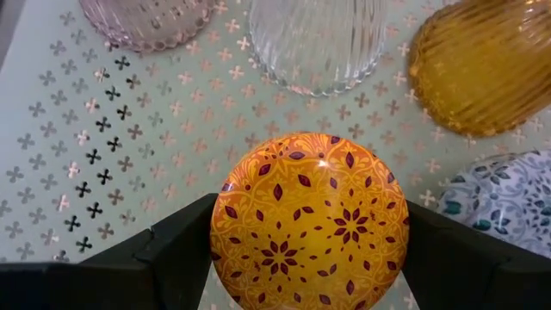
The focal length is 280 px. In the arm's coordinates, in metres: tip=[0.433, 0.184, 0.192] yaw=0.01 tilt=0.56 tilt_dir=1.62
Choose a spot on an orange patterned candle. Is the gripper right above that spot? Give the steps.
Orange patterned candle: at (311, 219)
Going straight down, the gripper lands at: (303, 204)
Gap right in the picture ≈ 0.000 m
Gap up in the picture ≈ -0.005 m
Picture right, in the arm's axes = (cos(yaw), sin(yaw)) = (cos(0.01), sin(0.01)) = (1.000, 0.010)
Picture up, in the arm's axes = (-sin(yaw), cos(yaw)) = (-0.010, 1.000)
Move = gap right * picture right + gap up * picture up = 0.000 * (1.000, 0.010) + (-0.005) * (-0.010, 1.000) = (0.000, -0.005) m
Goal = tip + move = (0.433, 0.184) + (0.000, -0.005) = (0.433, 0.179) m
Length of the move = sqrt(0.000^2 + (-0.005)^2) = 0.005 m
Lined up (within 0.02 m)? 0.005 < 0.02, so yes
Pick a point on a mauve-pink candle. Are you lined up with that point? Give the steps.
Mauve-pink candle: at (147, 20)
Going straight down, the gripper lands at: (303, 204)
Gap right in the picture ≈ -0.072 m
Gap up in the picture ≈ 0.086 m
Picture right, in the arm's axes = (cos(yaw), sin(yaw)) = (cos(0.01), sin(0.01)) = (1.000, 0.010)
Picture up, in the arm's axes = (-sin(yaw), cos(yaw)) = (-0.010, 1.000)
Move = gap right * picture right + gap up * picture up = -0.072 * (1.000, 0.010) + 0.086 * (-0.010, 1.000) = (-0.073, 0.085) m
Goal = tip + move = (0.433, 0.184) + (-0.073, 0.085) = (0.360, 0.269) m
Length of the move = sqrt((-0.073)^2 + 0.085^2) = 0.112 m
Lined up (within 0.02 m)? 0.112 >= 0.02, so no
